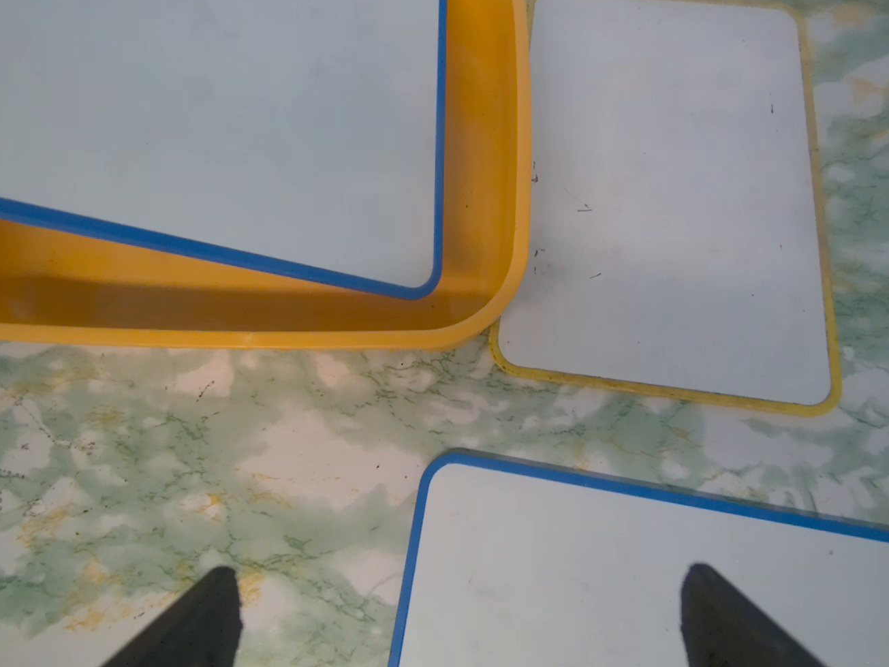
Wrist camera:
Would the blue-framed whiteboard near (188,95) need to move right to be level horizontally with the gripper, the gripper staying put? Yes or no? yes
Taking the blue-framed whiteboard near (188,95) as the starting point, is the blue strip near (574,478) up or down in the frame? down
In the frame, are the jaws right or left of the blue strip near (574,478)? left
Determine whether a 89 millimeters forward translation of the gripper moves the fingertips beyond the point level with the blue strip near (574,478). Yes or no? no
